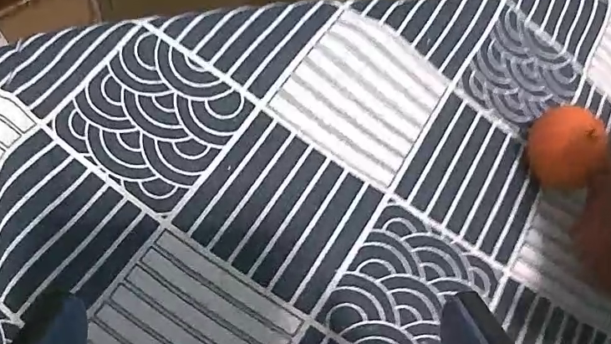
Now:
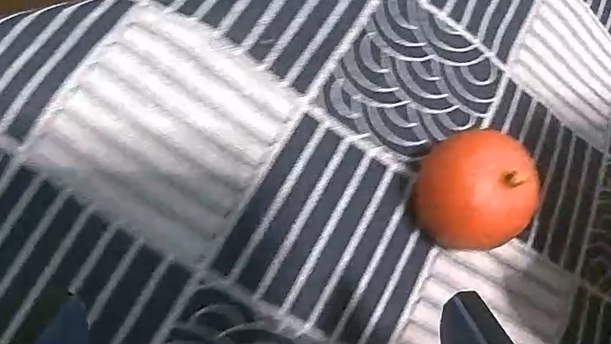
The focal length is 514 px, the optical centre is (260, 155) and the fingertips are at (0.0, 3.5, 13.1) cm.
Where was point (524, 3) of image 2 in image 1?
[595, 25]
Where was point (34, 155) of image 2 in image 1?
[271, 106]
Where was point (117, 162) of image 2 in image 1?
[330, 115]
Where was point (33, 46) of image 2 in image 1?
[267, 30]
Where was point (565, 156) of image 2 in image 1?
out of view
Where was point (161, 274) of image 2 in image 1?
[362, 194]
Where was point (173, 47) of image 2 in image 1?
[367, 39]
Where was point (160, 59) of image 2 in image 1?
[359, 47]
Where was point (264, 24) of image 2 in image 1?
[425, 29]
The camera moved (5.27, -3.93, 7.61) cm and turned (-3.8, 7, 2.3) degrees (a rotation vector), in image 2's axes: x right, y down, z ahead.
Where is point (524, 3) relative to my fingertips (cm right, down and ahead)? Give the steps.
Same point in image 1: (595, 25)
Lens distortion: too large to triangulate
Depth by eye ≈ 23.0 cm
Right of the camera ≈ 13.5 cm
Down from the camera ≈ -7.7 cm
From the fingertips = (right, down, depth) - fingertips = (13.5, -7.7, 23.0) - (0.0, 3.5, 13.1) = (13.5, -11.2, 9.9) cm
Between the fingers? no
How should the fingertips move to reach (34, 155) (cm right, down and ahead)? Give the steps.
Same point in image 1: (271, 106)
Lens distortion: too large to triangulate
Depth by eye ≈ 16.8 cm
Right of the camera ≈ -7.9 cm
Down from the camera ≈ 0.0 cm
From the fingertips = (right, down, depth) - fingertips = (-7.9, 0.0, 16.8) - (0.0, 3.5, 13.1) = (-7.9, -3.5, 3.7) cm
Between the fingers? no
